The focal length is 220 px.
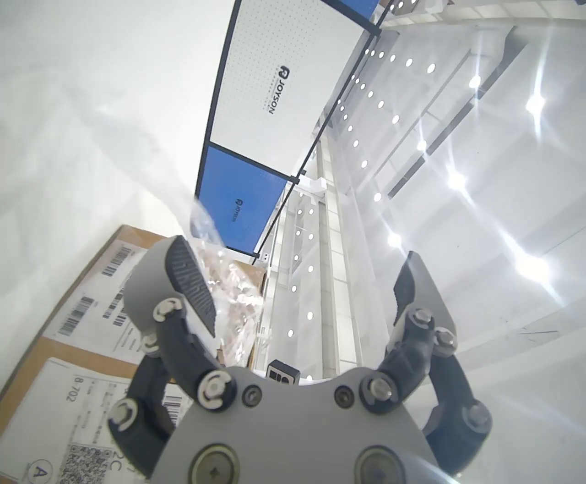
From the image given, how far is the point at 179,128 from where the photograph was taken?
273mm

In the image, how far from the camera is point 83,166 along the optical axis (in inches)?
5.72

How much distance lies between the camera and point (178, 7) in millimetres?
167

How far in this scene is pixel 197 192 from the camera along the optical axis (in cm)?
268.2

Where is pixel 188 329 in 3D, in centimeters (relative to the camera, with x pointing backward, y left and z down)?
(-7.4, 3.8, 3.0)

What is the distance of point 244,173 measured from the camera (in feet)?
8.153

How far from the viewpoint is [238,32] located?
1661 mm

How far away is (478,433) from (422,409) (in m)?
5.288

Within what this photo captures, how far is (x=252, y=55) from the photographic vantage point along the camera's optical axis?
5.794 ft

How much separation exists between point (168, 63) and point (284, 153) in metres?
2.260

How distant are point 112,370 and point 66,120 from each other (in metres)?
0.172

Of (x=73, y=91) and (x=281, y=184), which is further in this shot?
(x=281, y=184)

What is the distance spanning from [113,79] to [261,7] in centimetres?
219.5

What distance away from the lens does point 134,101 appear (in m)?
0.171

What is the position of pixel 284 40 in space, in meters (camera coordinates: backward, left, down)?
(-1.692, 0.128, -1.627)

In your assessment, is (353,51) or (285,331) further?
(285,331)

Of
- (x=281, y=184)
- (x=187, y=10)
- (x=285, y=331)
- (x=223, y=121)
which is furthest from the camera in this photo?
(x=285, y=331)

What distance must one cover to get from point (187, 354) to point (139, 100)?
21.6 centimetres

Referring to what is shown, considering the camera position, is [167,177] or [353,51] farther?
[353,51]

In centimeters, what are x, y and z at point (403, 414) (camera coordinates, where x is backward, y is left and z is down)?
(-5.5, -2.7, 4.5)

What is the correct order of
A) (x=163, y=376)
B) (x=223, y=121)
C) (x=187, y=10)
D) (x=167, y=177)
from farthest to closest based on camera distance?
(x=223, y=121) → (x=167, y=177) → (x=187, y=10) → (x=163, y=376)

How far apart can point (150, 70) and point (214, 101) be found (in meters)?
2.277

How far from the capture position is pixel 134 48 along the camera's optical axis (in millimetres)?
145
